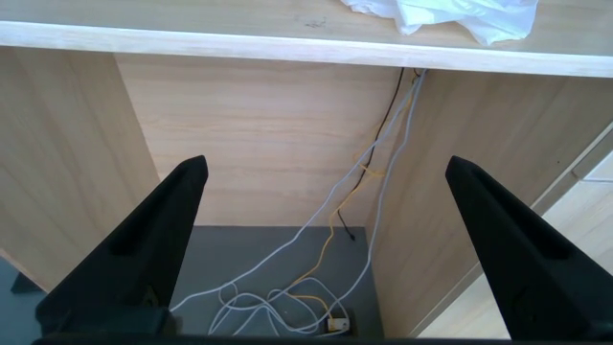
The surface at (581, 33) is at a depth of 0.270 m.
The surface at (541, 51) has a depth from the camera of 0.259 m.
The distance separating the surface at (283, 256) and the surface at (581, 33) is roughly 1.014 m.
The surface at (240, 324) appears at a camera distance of 1.014 m.
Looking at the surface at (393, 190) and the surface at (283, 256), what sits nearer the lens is the surface at (393, 190).
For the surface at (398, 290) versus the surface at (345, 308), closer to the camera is the surface at (398, 290).
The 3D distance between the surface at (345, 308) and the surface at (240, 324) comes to 0.346 m.
